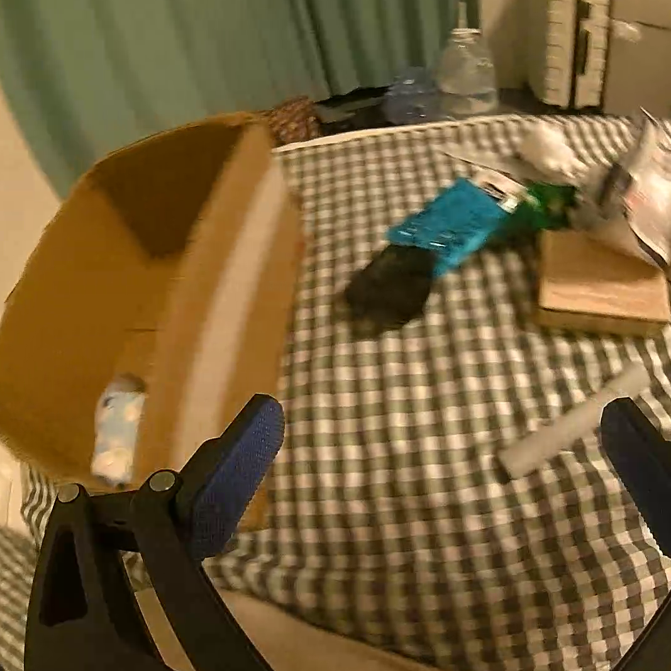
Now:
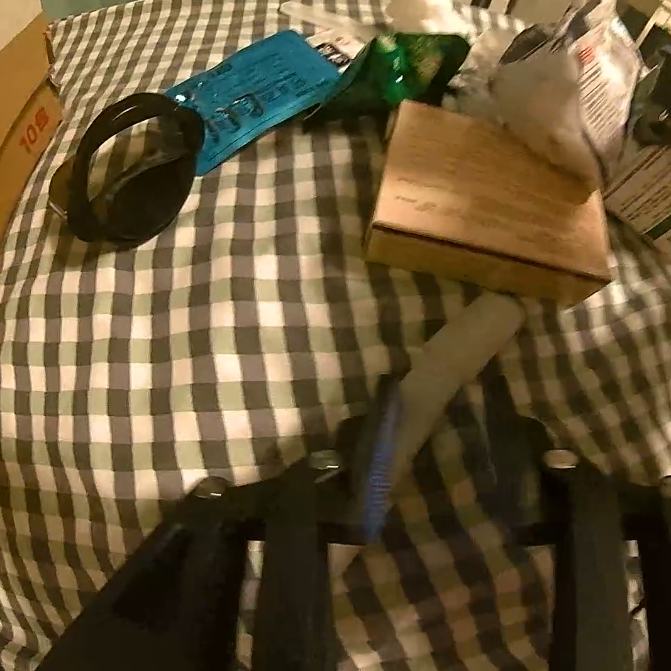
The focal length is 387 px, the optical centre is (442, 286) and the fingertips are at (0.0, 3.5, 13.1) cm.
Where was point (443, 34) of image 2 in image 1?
[560, 177]
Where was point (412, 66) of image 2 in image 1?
[546, 207]
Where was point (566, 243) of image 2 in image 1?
[644, 303]
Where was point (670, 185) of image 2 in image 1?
out of view
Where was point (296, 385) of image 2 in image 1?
[509, 390]
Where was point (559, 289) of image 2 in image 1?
[643, 329]
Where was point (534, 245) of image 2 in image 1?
[626, 307]
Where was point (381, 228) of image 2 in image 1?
[543, 309]
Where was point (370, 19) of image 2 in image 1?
[507, 151]
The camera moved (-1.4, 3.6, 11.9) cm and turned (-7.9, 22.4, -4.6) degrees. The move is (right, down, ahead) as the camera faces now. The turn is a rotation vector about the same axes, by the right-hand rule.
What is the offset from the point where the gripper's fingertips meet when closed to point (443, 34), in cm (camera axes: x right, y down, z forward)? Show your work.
Match in image 1: (560, 177)
Lens distortion: too large to triangulate
Depth ≈ 16.7 cm
Right of the camera ≈ 0.1 cm
Down from the camera ≈ -12.9 cm
Offset = (right, down, depth) − fingertips = (0.1, -12.9, 16.7) − (0.0, 3.5, 13.1) = (0.1, -16.4, 3.6) cm
If I closed now, would that point be between the fingertips? no
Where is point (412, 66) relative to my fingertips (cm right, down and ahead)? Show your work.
Match in image 1: (546, 207)
Lens distortion: too large to triangulate
Depth ≈ 17.3 cm
Right of the camera ≈ -1.5 cm
Down from the camera ≈ -11.2 cm
Offset = (right, down, depth) − fingertips = (-1.5, -11.2, 17.3) − (0.0, 3.5, 13.1) = (-1.5, -14.7, 4.2) cm
If I closed now, would that point be between the fingertips? no
